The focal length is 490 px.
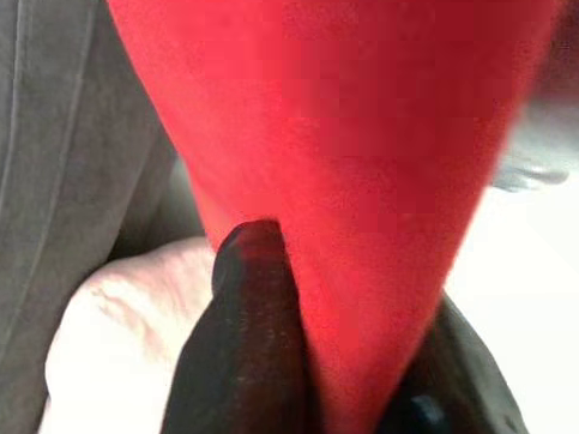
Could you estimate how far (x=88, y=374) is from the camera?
1.225 feet

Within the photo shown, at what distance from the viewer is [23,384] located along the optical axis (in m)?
0.377

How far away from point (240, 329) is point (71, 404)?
0.386 metres

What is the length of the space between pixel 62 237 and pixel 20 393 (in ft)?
0.461

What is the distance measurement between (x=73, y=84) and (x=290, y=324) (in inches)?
11.35

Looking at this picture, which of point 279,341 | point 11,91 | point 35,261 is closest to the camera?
point 279,341

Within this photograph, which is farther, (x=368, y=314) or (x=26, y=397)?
(x=26, y=397)

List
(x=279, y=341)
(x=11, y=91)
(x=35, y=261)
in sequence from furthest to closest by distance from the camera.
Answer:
(x=35, y=261) > (x=11, y=91) > (x=279, y=341)

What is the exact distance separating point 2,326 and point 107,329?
70mm

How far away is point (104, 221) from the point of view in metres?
0.370

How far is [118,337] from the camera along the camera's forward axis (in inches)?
14.44

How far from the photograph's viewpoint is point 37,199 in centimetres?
31.3

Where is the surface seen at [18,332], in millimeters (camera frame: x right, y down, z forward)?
(-199, 85, 352)

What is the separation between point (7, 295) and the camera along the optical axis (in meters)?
0.330

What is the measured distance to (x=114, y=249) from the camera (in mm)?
406

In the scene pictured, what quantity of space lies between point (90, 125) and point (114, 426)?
22.8 centimetres

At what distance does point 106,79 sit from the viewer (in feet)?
1.013

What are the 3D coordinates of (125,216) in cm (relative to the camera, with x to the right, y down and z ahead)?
(-13.4, -0.1, 39.3)

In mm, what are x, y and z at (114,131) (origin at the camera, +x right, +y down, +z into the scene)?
(-122, -60, 334)

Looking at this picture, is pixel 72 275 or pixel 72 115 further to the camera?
pixel 72 275

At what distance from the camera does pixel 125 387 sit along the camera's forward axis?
1.214 ft

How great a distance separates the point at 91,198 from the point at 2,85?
101 mm

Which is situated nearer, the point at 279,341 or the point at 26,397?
the point at 279,341
